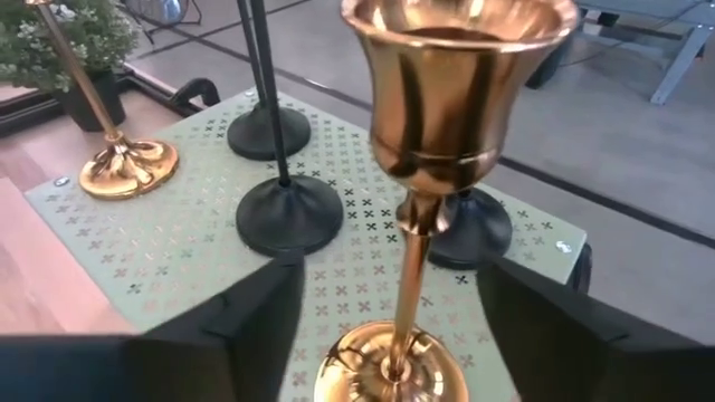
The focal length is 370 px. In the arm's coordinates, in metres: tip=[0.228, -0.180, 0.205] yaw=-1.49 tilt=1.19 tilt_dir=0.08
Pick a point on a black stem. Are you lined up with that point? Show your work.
Black stem: pixel (279, 144)
Going straight down, the gripper lands at: (380, 363)
Gap right in the picture ≈ -0.051 m
Gap up in the picture ≈ 0.096 m
Picture right, in the arm's axes = (cos(yaw), sin(yaw)) = (cos(-1.49), sin(-1.49)) = (0.081, -0.997)
Picture up, in the arm's axes = (-sin(yaw), cos(yaw)) = (0.997, 0.081)
Move = gap right × picture right + gap up × picture up = -0.051 × (0.081, -0.997) + 0.096 × (0.997, 0.081) = (0.092, 0.059) m
New position = tip + move = (0.228, -0.180) + (0.092, 0.059) = (0.320, -0.121) m
Length of the move = √(0.092² + 0.059²) = 0.109 m
Lined up (within 0.02 m)? 0.109 ≥ 0.02, so no
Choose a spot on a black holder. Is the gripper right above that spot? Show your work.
Black holder: pixel (477, 233)
Going straight down, the gripper lands at: (380, 363)
Gap right in the picture ≈ 0.059 m
Gap up in the picture ≈ 0.072 m
Picture right, in the arm's axes = (cos(yaw), sin(yaw)) = (cos(-1.49), sin(-1.49)) = (0.081, -0.997)
Picture up, in the arm's axes = (-sin(yaw), cos(yaw)) = (0.997, 0.081)
Move = gap right × picture right + gap up × picture up = 0.059 × (0.081, -0.997) + 0.072 × (0.997, 0.081) = (0.077, -0.053) m
New position = tip + move = (0.228, -0.180) + (0.077, -0.053) = (0.305, -0.233) m
Length of the move = √(0.077² + (-0.053)²) = 0.093 m
Lined up (within 0.02 m)? 0.093 ≥ 0.02, so no
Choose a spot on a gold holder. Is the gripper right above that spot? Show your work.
Gold holder: pixel (135, 165)
Going straight down, the gripper lands at: (380, 363)
Gap right in the picture ≈ -0.164 m
Gap up in the picture ≈ 0.135 m
Picture right, in the arm's axes = (cos(yaw), sin(yaw)) = (cos(-1.49), sin(-1.49)) = (0.081, -0.997)
Picture up, in the arm's axes = (-sin(yaw), cos(yaw)) = (0.997, 0.081)
Move = gap right × picture right + gap up × picture up = -0.164 × (0.081, -0.997) + 0.135 × (0.997, 0.081) = (0.121, 0.174) m
New position = tip + move = (0.228, -0.180) + (0.121, 0.174) = (0.349, -0.006) m
Length of the move = √(0.121² + 0.174²) = 0.212 m
Lined up (within 0.02 m)? 0.212 ≥ 0.02, so no
